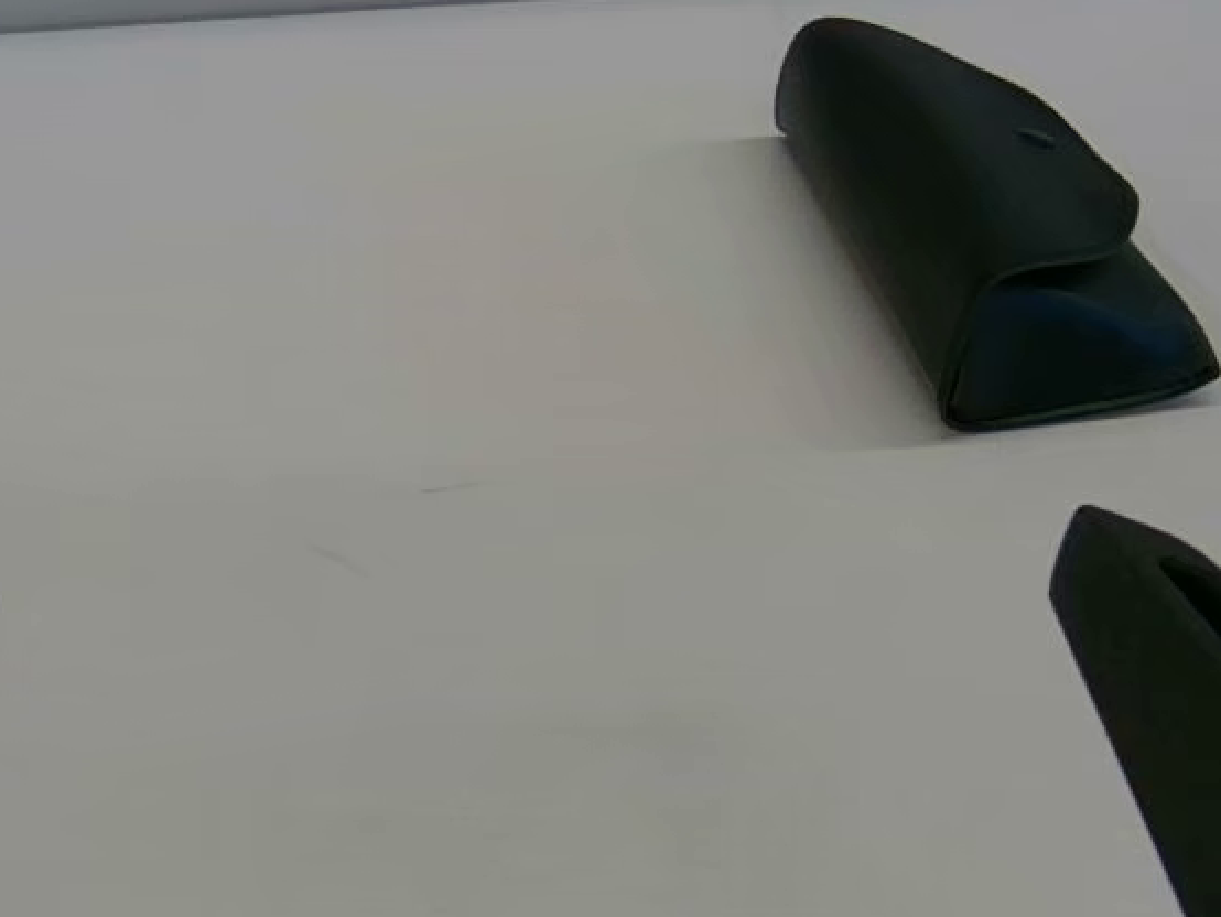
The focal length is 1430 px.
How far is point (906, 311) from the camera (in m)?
0.350
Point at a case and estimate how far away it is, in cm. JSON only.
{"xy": [986, 221], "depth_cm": 33.2}
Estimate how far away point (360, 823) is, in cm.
26.0
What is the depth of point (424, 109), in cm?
51.1
